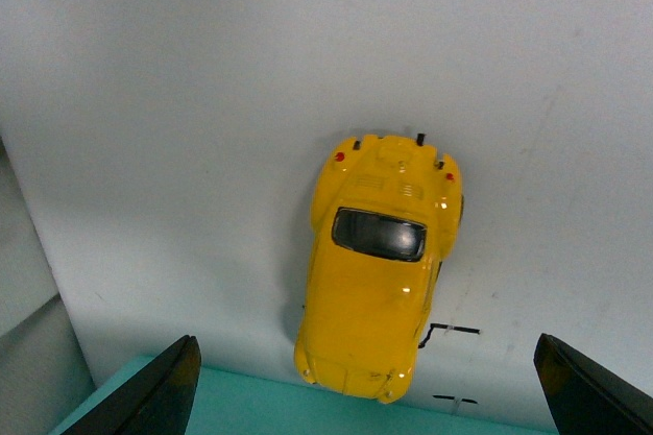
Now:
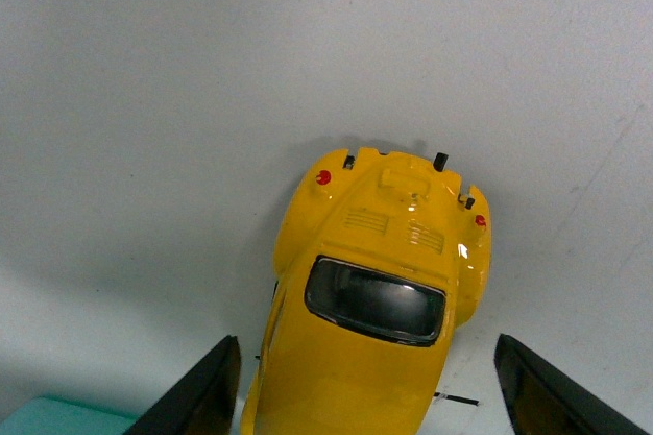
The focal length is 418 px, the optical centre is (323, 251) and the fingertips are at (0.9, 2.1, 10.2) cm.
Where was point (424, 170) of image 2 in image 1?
[408, 146]
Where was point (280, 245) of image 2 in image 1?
[313, 207]
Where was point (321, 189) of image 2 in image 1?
[338, 164]
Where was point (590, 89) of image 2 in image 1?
[523, 75]
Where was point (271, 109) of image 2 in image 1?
[301, 113]
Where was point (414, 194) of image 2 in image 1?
[400, 161]
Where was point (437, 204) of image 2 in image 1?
[418, 168]
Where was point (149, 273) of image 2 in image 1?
[221, 245]
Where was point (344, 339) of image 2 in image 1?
[359, 260]
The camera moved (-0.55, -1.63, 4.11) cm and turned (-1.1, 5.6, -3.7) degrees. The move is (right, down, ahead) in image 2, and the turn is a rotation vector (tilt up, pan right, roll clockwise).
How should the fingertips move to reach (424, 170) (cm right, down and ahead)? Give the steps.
Match in image 1: (408, 146)
Lens distortion: small
Without the rotation = (408, 146) rotated by (1.1, -5.6, 3.7) degrees = (373, 143)
Parallax in x = 373 - 424 = -51 px
Pixels from centre = 373 - 323 = 50 px
Depth = (focal length * move right - pixels from centre * move ahead) / parallax = (418 * (-0.55) - 50 * 4.11) / (-51) = (-229.9 - 205.5) / (-51) = -435.4 / (-51) = 8.5 cm
Right of the camera = (x - centre x) * depth / focal length = (424 - 323) * 8.5 / 418 = 2.1 cm
Down from the camera = (y - centre y) * depth / focal length = (170 - 251) * 8.5 / 418 = -1.6 cm
From the fingertips = (right, down, depth) - fingertips = (2.1, -1.6, 8.5) - (0.9, 2.1, 10.2) = (1.2, -3.7, -1.7) cm
Between the fingers? no
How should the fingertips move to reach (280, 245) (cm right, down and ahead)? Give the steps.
Match in image 1: (313, 207)
Lens distortion: small
Without the rotation = (313, 207) rotated by (1.1, -5.6, 3.7) degrees = (275, 197)
Parallax in y = 197 - 245 = -48 px
Pixels from centre = 197 - 251 = -54 px
Depth = (focal length * move down - pixels from centre * move ahead) / parallax = (418 * (-1.63) - (-54) * 4.11) / (-48) = (-681.34 - (-221.94)) / (-48) = -459.4 / (-48) = 9.6 cm
Right of the camera = (x - centre x) * depth / focal length = (280 - 323) * 9.6 / 418 = -1.0 cm
Down from the camera = (y - centre y) * depth / focal length = (245 - 251) * 9.6 / 418 = -0.1 cm
From the fingertips = (right, down, depth) - fingertips = (-1.0, -0.1, 9.6) - (0.9, 2.1, 10.2) = (-1.9, -2.2, -0.6) cm
Between the fingers? no
